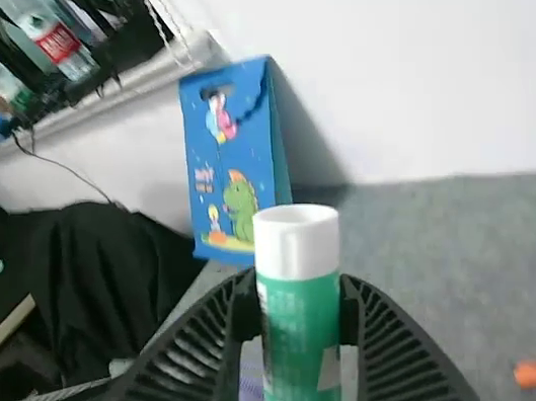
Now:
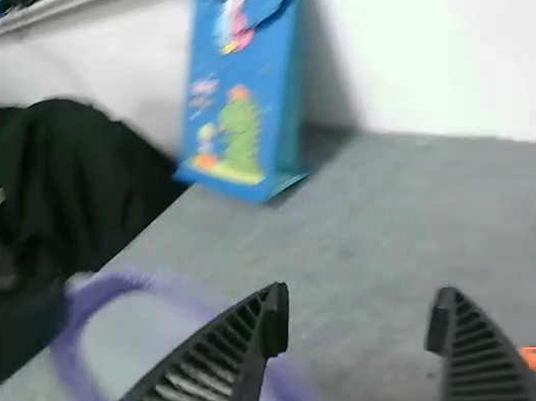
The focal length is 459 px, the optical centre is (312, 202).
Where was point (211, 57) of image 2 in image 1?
[206, 148]
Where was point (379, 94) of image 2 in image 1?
[359, 152]
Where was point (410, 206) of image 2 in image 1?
[403, 251]
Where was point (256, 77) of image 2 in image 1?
[248, 160]
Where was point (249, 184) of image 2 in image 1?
hidden
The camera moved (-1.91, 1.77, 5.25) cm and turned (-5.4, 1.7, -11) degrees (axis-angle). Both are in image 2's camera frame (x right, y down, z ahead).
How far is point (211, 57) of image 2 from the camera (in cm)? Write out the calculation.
Same point in image 1: (206, 148)
Lens distortion: small
Corrected for the turn = (206, 148) rotated by (5.4, -1.7, 11) degrees = (206, 82)
Disparity in y = 82 − 57 = 25 px
Pixels from centre = 82 − 202 = -120 px
Depth = (focal length × move down − pixels from centre × move ahead) / disparity = (459 × 1.77 − (-120) × 5.25) / 25 = (812.43 − (-630)) / 25 = 1442.43 / 25 = 57.7 cm
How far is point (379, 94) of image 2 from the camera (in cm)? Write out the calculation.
Same point in image 1: (359, 152)
Lens distortion: small
Corrected for the turn = (359, 152) rotated by (5.4, -1.7, 11) degrees = (359, 117)
Disparity in y = 117 − 94 = 23 px
Pixels from centre = 117 − 202 = -85 px
Depth = (focal length × move down − pixels from centre × move ahead) / disparity = (459 × 1.77 − (-85) × 5.25) / 23 = (812.43 − (-446.25)) / 23 = 1258.68 / 23 = 54.7 cm
